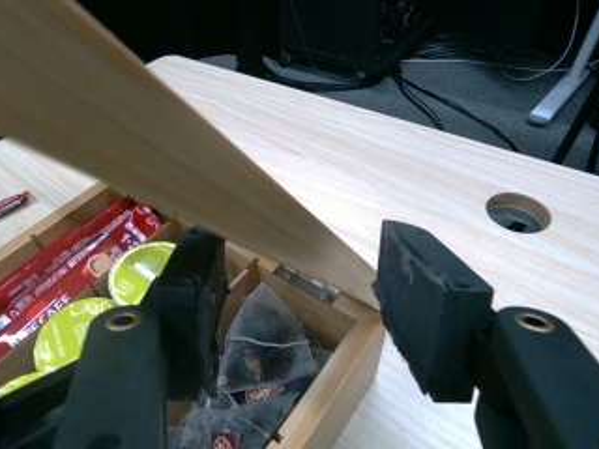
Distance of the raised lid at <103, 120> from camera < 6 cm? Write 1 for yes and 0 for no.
1

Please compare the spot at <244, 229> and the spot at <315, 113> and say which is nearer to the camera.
the spot at <244, 229>

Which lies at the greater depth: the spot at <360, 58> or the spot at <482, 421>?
the spot at <360, 58>

